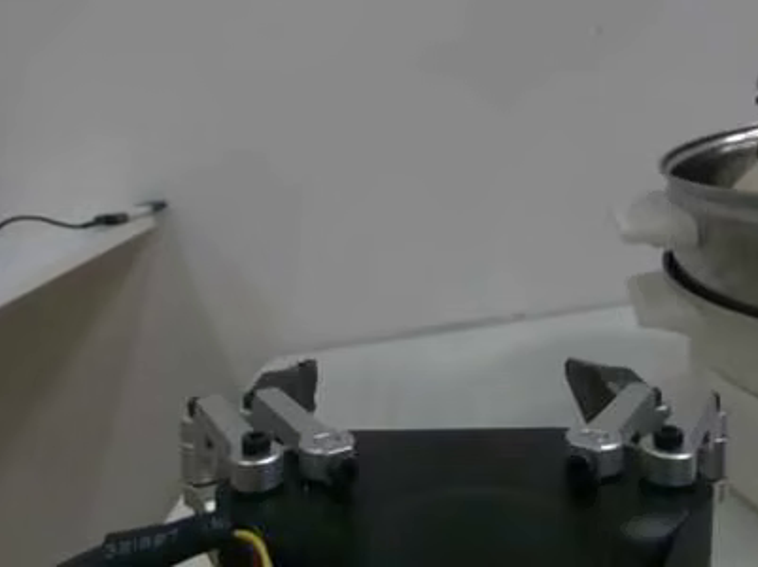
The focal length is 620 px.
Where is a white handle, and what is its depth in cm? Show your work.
Position in the image: (654, 222)
Edges: (615, 220), (694, 220)
Span in the image = 694 − 615 = 79 px
Actual span ≈ 4.9 cm
Distance = focal length × actual span ÷ span in the image = 620 × 4.9 ÷ 79 = 38.5 cm
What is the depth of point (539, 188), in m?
0.722
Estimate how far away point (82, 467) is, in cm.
83.7
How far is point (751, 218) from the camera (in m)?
0.331
